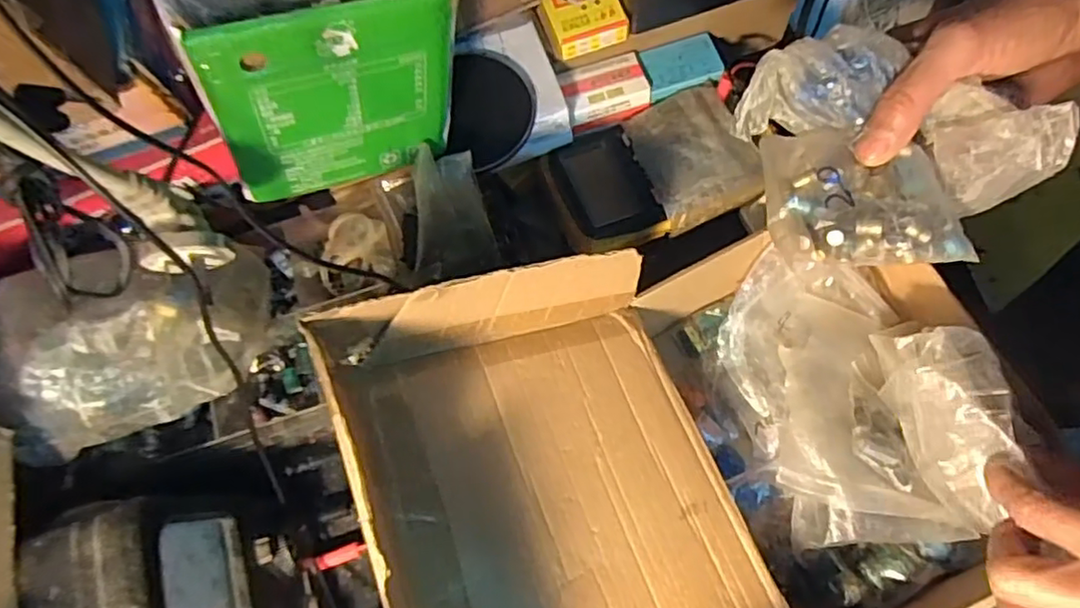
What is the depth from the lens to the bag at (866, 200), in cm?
32.4
